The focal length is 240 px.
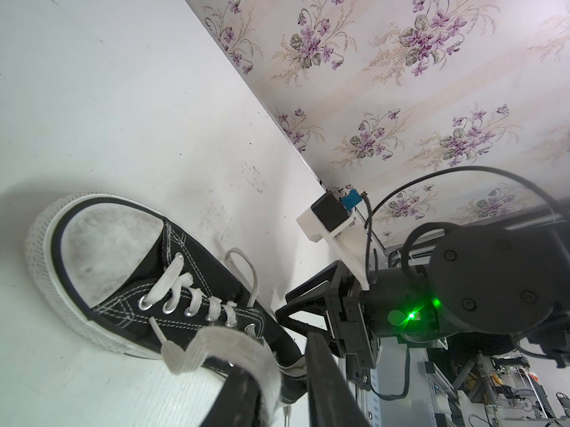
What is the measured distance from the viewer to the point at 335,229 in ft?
0.740

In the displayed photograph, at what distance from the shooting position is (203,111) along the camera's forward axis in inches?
12.14

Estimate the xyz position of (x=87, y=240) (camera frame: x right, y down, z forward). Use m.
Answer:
(-0.113, 0.014, 0.138)

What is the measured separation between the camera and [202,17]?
0.453 metres

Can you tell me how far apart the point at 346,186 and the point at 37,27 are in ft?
1.958

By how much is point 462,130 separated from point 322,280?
1.604 feet

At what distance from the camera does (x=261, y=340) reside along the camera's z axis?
0.216m

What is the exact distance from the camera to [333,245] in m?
0.224

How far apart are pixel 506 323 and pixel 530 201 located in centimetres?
68.4

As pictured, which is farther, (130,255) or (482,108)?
(482,108)

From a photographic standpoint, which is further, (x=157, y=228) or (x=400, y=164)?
(x=400, y=164)

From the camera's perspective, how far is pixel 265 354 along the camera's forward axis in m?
0.081

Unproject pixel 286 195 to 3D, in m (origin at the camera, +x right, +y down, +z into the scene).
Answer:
(0.002, -0.029, 0.405)

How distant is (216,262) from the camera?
0.714ft

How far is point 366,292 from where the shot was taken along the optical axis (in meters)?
0.232

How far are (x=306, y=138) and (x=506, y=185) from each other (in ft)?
1.665

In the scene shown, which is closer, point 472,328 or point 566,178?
point 472,328
